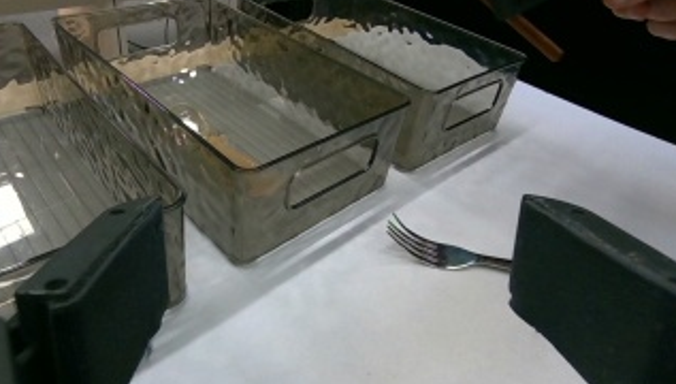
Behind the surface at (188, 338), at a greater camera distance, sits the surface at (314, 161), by 3.7 cm.
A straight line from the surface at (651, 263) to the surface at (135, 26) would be 44.6 cm long.
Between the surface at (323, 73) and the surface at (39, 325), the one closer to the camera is the surface at (39, 325).
